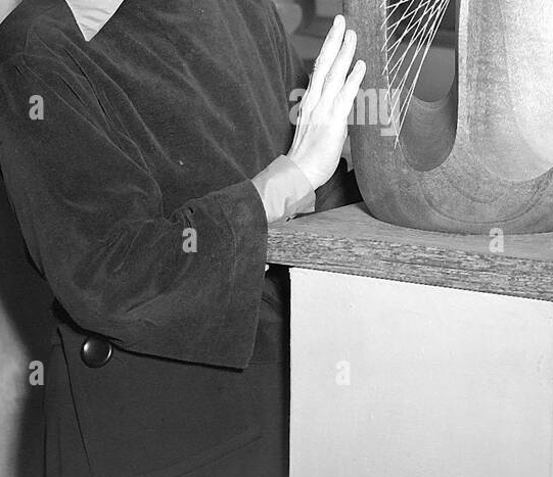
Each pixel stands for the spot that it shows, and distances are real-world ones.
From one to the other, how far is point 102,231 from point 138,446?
0.29 meters

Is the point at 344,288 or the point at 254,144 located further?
the point at 254,144

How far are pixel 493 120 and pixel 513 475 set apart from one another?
32 centimetres

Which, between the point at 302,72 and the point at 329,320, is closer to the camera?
the point at 329,320

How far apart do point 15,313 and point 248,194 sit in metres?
0.95

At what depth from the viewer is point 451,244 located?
1187 millimetres

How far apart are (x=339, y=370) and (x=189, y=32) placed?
44 centimetres

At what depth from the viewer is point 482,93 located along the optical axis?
1.20 metres

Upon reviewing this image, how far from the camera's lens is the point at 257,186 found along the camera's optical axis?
129cm

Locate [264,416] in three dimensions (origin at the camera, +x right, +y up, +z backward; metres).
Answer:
(-0.01, -0.20, -1.49)

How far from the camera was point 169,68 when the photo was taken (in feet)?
4.68

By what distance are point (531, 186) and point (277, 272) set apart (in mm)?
368

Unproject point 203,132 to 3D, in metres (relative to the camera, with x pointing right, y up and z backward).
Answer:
(-0.08, 0.11, -1.42)

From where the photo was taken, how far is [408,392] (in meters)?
1.21

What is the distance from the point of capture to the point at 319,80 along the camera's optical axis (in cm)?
126

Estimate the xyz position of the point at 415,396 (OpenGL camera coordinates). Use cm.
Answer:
(13, -14, -121)

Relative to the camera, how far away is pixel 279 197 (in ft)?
4.23

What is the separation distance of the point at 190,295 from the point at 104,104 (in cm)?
23

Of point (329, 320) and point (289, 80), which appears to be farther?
point (289, 80)

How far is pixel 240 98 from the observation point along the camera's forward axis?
1480mm

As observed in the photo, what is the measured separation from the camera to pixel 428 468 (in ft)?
3.97
